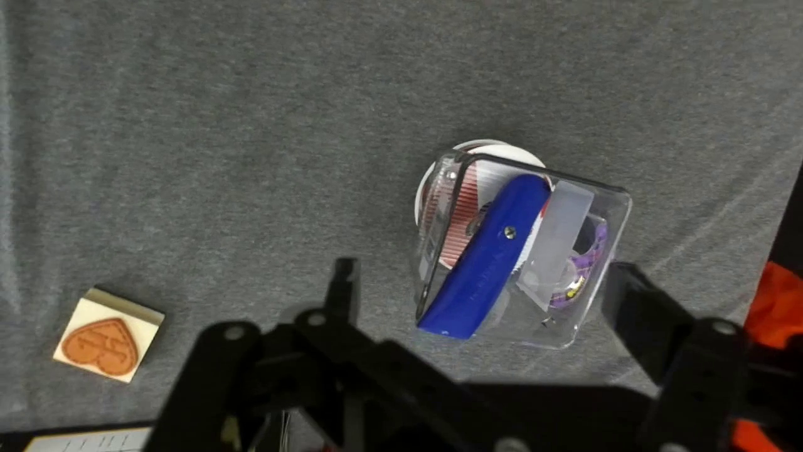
1. Suppose someone pokes the heart stamp so it slides right in the picture; does it go away from the centre or toward the centre of the frame?
toward the centre
2. If this photo were placed immediately to the left of another photo, would the heart stamp be closer to the join than to this photo's outer edge?
no
